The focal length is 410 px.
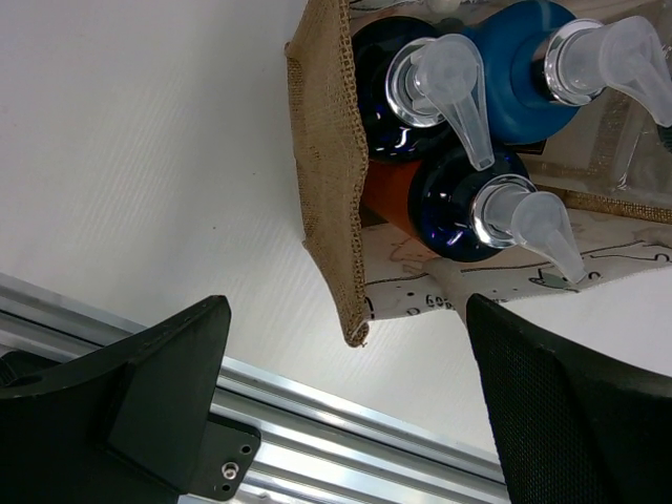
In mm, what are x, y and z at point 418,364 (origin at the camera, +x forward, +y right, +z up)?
(357, 67, -98)

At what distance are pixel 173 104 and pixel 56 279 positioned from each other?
14.9cm

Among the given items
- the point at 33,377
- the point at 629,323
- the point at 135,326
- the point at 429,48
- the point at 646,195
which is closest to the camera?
the point at 33,377

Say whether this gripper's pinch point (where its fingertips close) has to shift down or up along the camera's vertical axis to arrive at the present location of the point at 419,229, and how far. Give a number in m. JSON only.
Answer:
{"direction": "up", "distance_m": 0.030}

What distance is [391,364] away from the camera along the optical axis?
352 mm

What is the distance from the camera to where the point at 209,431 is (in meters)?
0.324

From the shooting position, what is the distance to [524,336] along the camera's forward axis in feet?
0.327

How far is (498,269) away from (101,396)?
0.168m

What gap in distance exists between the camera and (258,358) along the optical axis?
33.0 cm

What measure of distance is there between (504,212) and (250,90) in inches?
7.98

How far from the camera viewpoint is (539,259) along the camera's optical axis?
20.5 centimetres

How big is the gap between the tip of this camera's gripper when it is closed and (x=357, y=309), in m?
0.011

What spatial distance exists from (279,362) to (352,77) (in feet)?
0.825

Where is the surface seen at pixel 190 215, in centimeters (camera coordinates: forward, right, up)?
(29.2, -10.8, 2.6)

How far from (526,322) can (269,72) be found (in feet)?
0.784

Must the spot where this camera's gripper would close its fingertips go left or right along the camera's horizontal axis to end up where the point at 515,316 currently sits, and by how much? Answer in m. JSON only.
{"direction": "right", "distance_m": 0.049}

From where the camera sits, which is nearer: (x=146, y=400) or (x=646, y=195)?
(x=146, y=400)

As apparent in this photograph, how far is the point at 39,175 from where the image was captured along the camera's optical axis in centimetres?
27.0

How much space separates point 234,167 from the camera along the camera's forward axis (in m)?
0.289

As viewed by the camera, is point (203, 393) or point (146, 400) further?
point (203, 393)

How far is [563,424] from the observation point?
0.080 meters

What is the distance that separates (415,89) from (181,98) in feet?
0.648

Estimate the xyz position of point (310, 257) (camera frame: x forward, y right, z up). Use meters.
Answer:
(0.316, -0.024, -0.004)

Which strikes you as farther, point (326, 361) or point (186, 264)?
point (326, 361)

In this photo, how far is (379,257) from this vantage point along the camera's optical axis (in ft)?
0.691

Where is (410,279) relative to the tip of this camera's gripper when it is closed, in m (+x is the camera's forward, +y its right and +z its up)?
(0.037, 0.030, 0.007)

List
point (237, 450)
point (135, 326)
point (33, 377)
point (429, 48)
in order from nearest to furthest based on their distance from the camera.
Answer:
1. point (33, 377)
2. point (429, 48)
3. point (135, 326)
4. point (237, 450)
